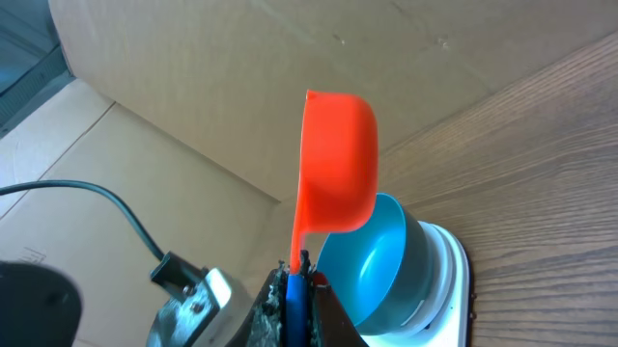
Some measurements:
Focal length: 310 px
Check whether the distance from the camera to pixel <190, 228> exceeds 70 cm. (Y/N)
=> Y.
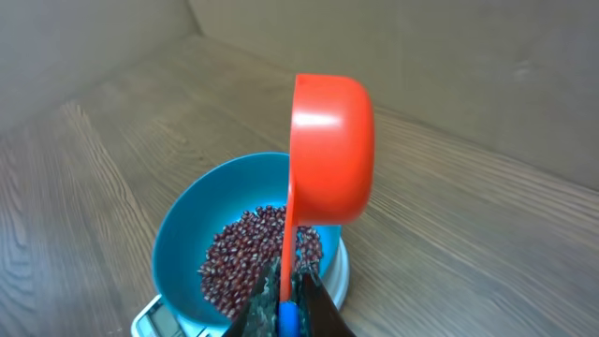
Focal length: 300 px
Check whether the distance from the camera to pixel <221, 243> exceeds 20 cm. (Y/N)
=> Y.
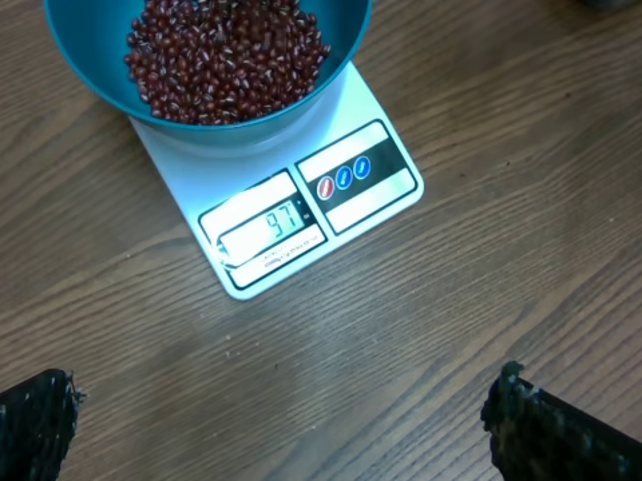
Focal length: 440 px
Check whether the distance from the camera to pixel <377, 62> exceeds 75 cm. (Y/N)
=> N.
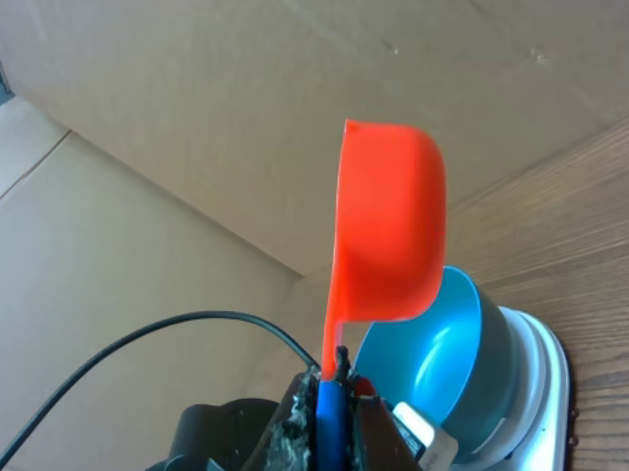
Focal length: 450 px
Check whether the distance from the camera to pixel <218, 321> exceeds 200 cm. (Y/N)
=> N.
